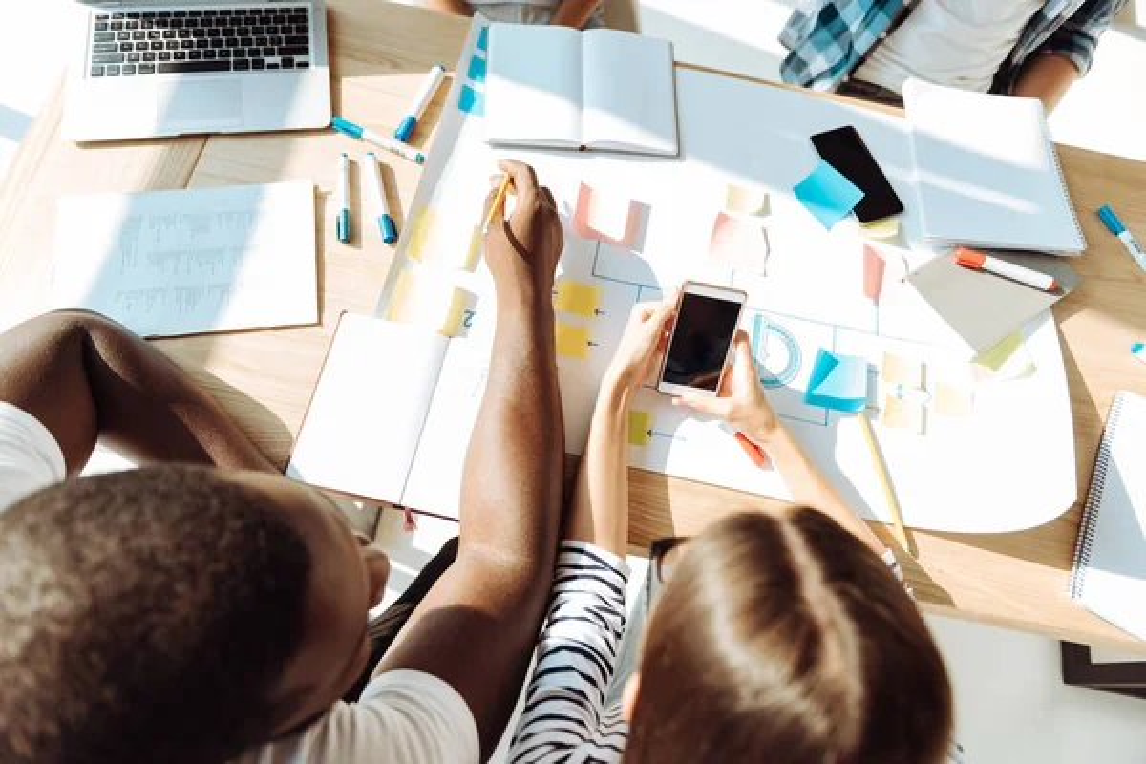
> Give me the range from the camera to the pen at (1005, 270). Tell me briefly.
The pen at (1005, 270) sits about 1256 millimeters away.
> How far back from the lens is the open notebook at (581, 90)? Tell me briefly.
Looks like 1299 millimeters.
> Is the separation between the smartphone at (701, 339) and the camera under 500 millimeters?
No.
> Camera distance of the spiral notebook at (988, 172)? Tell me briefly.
I'd estimate 1315 millimeters.
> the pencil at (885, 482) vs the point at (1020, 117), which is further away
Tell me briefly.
My answer is the point at (1020, 117).
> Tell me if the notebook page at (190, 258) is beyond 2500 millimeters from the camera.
No.
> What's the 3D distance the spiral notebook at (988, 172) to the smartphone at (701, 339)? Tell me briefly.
approx 465 millimeters
